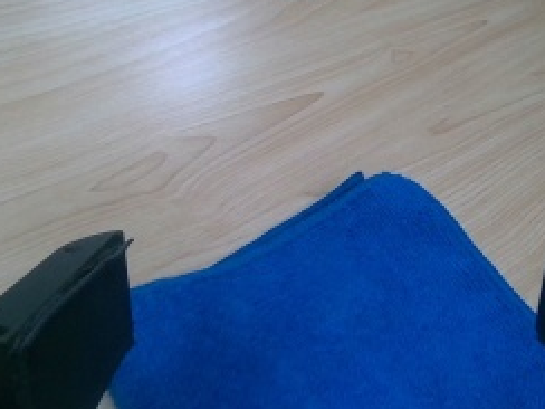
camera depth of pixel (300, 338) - 172 millimeters
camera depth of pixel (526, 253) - 221 millimeters
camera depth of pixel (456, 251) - 209 millimeters
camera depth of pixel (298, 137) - 243 millimeters
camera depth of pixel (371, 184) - 220 millimeters
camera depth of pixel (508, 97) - 301 millimeters
